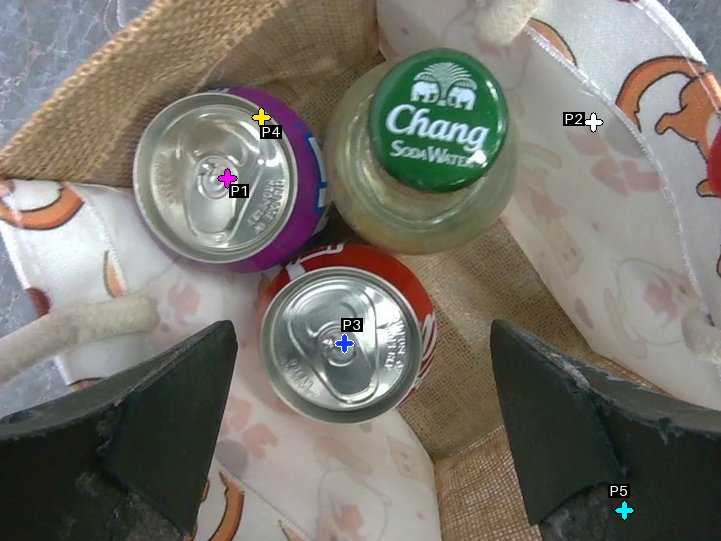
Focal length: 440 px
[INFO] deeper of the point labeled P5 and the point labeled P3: The point labeled P3
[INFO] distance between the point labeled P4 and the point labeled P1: 2.2 cm
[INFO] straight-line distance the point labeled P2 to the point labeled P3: 10.5 cm
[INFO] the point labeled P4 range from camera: 13.7 cm
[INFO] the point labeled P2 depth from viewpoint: 13.5 cm
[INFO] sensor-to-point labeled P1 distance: 13.9 cm
